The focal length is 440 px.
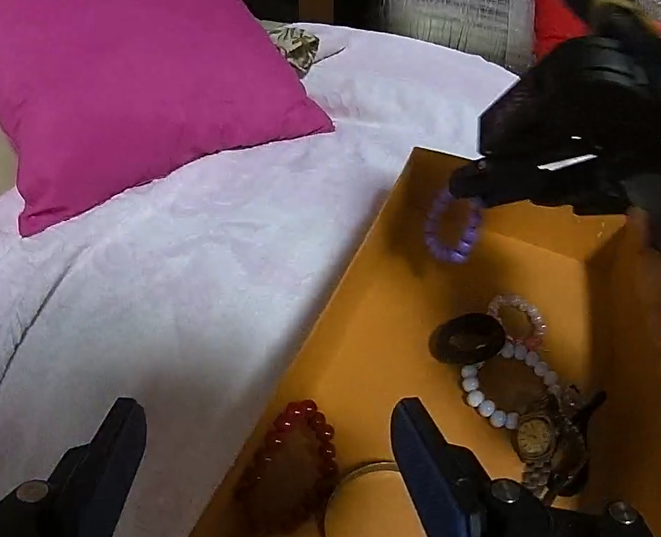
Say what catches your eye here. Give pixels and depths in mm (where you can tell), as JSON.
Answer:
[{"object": "blanket", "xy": [152, 302], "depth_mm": 295}, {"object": "white bead bracelet", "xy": [508, 384]}, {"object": "gold watch", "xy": [540, 437], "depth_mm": 210}, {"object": "orange box", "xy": [643, 373]}, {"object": "pink bead bracelet", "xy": [519, 318]}, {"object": "thin metal bangle", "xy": [369, 523]}]

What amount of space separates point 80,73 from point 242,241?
24.9cm

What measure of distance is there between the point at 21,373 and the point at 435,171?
357mm

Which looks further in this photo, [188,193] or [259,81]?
[259,81]

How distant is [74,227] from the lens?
14.13 inches

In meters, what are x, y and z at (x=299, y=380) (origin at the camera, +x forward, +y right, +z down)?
(0.207, -0.014, 0.054)

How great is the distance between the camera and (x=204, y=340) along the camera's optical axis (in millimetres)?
271

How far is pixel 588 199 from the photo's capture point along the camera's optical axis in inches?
8.23

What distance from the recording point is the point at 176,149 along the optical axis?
42.2 cm

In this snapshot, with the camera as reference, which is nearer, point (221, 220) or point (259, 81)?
point (221, 220)

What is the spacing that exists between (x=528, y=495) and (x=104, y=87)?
45.7 cm

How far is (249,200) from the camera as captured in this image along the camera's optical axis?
1.307 feet

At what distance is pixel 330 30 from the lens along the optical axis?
27.36 inches

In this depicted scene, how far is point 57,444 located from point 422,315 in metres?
0.25

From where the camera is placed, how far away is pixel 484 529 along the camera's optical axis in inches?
2.69

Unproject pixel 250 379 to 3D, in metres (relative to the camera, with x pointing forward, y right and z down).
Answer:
(0.253, -0.047, 0.066)

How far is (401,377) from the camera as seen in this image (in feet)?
0.83
